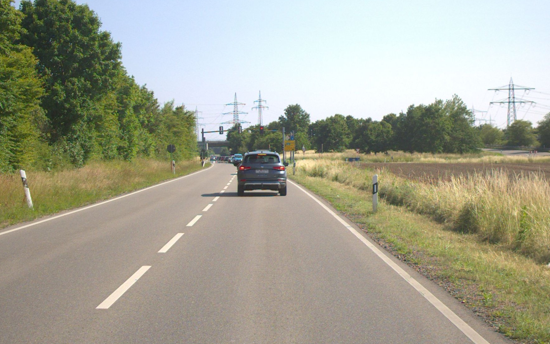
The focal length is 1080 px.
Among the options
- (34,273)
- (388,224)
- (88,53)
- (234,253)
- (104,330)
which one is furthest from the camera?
(88,53)

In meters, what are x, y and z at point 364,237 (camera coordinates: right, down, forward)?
(1.62, 1.18, 19.51)

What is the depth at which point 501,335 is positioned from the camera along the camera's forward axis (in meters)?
9.07

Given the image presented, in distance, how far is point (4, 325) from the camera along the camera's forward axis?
9379mm

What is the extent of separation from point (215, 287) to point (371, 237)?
7522mm

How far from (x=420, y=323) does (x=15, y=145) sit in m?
28.1

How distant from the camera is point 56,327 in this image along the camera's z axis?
30.4 ft

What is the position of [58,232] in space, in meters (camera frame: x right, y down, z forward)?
(-4.04, 1.12, 20.12)

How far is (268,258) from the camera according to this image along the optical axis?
15513mm

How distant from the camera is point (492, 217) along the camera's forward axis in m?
21.9

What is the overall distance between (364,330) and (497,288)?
357 cm

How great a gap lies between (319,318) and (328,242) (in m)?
8.60

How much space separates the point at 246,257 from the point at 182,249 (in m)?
1.57

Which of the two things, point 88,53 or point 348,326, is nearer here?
point 348,326

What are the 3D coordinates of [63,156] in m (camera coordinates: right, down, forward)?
(-9.14, -0.66, 46.58)

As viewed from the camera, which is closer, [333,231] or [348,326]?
[348,326]

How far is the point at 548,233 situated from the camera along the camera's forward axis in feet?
58.8

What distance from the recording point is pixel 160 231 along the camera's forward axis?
66.8 feet

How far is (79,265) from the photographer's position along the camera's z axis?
14388 millimetres

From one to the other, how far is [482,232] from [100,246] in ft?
27.7

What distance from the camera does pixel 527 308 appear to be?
10863 millimetres

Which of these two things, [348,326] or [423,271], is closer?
[348,326]

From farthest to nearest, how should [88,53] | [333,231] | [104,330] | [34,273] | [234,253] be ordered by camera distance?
[88,53]
[333,231]
[234,253]
[34,273]
[104,330]
